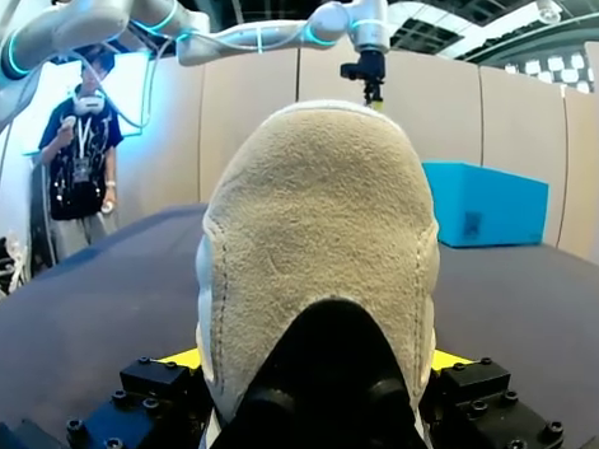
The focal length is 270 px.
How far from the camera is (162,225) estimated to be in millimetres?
537

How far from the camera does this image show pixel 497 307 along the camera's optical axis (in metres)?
0.19

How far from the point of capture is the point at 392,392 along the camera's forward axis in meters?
0.05

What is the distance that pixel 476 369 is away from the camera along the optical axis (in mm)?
64

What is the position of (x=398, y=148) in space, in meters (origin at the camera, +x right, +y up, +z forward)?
(0.030, 0.024, 0.076)

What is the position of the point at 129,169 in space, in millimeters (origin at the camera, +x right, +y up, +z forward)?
(-1248, 425, 1651)

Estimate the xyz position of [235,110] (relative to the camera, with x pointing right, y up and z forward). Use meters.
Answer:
(-0.448, 0.803, 1.717)

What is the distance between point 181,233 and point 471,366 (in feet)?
1.61

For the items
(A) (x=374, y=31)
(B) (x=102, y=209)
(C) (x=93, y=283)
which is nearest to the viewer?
(C) (x=93, y=283)

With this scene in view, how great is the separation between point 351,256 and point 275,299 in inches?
0.90

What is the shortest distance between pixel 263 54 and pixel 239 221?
191.1 cm

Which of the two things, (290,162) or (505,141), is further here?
(505,141)

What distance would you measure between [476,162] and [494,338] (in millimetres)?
2031

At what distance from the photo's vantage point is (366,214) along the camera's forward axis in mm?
72

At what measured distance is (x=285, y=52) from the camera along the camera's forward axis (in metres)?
1.52

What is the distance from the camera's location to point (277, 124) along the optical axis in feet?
0.25

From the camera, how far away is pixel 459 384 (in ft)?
0.19

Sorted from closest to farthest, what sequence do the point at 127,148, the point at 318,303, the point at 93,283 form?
the point at 318,303, the point at 93,283, the point at 127,148

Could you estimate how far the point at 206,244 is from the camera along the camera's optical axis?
0.08 meters

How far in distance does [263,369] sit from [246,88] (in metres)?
1.91

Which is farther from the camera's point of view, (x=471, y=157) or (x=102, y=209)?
(x=471, y=157)

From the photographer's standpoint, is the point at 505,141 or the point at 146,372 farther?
the point at 505,141

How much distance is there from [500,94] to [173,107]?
8.221 ft
